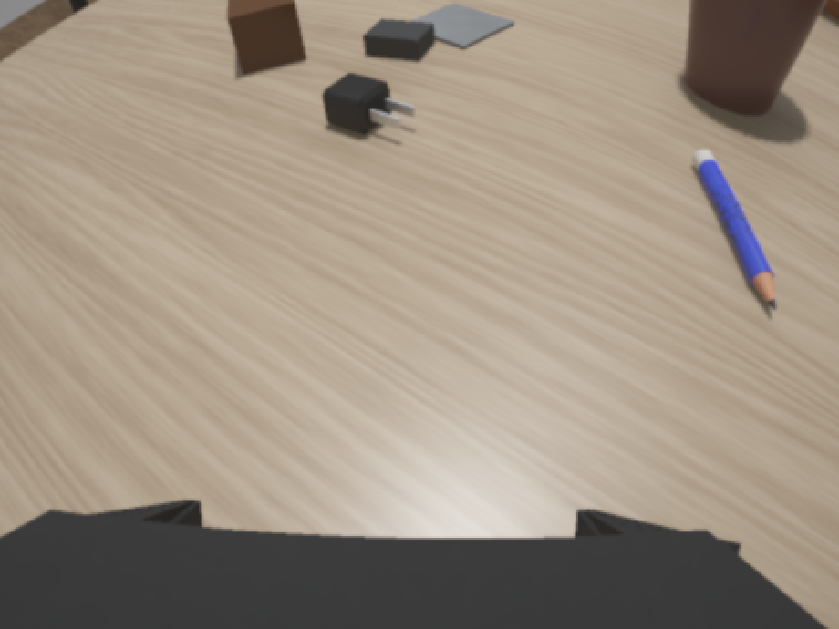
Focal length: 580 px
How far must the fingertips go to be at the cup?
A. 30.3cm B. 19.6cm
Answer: A. 30.3cm
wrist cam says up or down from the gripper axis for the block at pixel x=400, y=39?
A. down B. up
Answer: B. up
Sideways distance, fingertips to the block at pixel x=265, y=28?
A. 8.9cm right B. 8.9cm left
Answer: B. 8.9cm left
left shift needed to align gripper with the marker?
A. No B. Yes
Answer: A. No
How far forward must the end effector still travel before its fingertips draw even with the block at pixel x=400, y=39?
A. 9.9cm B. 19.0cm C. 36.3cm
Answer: B. 19.0cm
